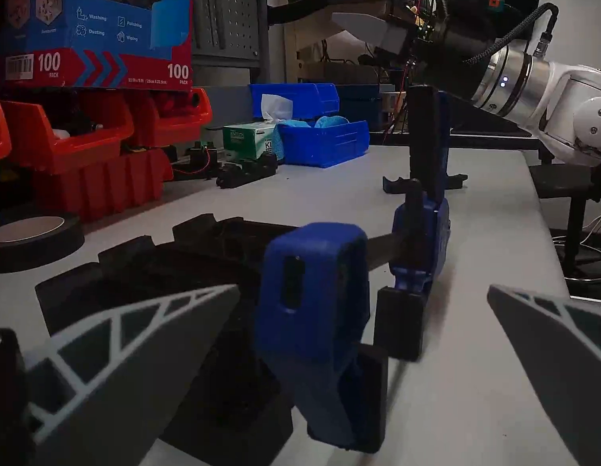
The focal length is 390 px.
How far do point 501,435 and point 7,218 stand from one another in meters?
0.572

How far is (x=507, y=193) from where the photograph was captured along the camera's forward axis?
0.503 meters

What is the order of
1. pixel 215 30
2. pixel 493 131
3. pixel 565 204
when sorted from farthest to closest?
pixel 565 204 > pixel 493 131 > pixel 215 30

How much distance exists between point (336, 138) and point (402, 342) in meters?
0.571

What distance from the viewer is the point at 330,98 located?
85.7 cm

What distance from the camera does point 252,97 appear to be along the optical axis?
872mm

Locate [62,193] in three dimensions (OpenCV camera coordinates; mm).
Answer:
(-278, -42, 451)

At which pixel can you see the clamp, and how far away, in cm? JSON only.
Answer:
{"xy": [316, 318], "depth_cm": 9.7}

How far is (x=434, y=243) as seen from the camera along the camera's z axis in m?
0.219

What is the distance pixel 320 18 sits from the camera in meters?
1.098

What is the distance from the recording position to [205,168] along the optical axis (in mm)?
671

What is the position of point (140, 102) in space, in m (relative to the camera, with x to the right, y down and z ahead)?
(-0.198, -0.154, 0.466)

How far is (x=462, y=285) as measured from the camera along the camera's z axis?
28.5 centimetres

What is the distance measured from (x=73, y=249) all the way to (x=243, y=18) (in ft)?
2.265

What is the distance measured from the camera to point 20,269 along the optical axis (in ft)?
1.177

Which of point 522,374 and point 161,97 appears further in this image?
point 161,97

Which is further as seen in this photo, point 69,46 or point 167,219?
point 167,219

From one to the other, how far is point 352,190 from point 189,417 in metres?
0.435
